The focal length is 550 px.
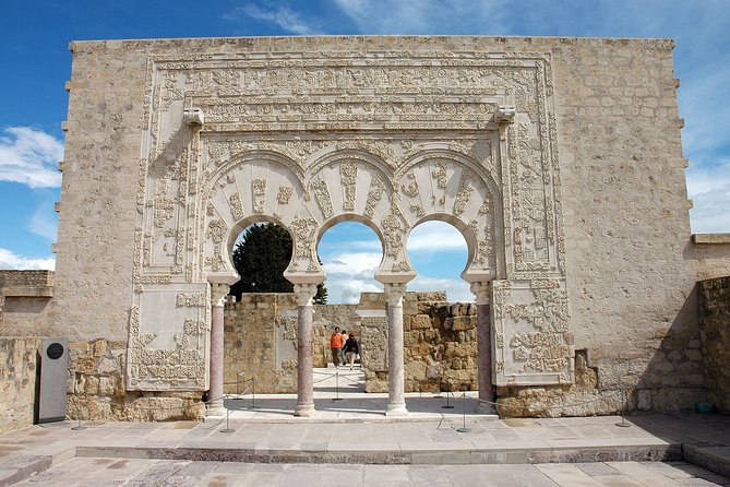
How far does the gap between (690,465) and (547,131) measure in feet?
17.1

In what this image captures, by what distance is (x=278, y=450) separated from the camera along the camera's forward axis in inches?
257

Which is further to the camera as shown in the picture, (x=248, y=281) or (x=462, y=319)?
(x=248, y=281)

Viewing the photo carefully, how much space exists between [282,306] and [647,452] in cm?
806

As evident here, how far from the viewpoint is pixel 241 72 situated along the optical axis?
30.0 feet

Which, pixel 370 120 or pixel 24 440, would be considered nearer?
pixel 24 440

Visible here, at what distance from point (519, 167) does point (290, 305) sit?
6.14 meters

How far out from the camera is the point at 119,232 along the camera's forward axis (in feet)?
28.6

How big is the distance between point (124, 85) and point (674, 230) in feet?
30.5

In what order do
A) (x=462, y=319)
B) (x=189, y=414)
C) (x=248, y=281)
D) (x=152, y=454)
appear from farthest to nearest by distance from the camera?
1. (x=248, y=281)
2. (x=462, y=319)
3. (x=189, y=414)
4. (x=152, y=454)

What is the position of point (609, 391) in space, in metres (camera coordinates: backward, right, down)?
(-8.43, 3.76, 2.28)

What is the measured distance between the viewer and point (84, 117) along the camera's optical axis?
9.02m

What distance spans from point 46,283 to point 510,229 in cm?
735

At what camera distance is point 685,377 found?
8500 millimetres

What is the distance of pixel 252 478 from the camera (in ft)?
19.1

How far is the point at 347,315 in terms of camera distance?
17812mm

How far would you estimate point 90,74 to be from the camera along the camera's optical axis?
916cm

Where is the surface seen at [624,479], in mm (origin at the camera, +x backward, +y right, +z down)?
(-5703, 2705, 2461)

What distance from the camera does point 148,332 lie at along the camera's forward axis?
8453 millimetres

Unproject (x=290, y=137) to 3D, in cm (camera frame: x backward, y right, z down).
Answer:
(-893, -121, -174)

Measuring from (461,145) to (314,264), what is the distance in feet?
10.0

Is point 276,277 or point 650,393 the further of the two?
point 276,277

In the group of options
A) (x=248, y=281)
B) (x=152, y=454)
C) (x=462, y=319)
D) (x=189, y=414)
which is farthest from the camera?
(x=248, y=281)
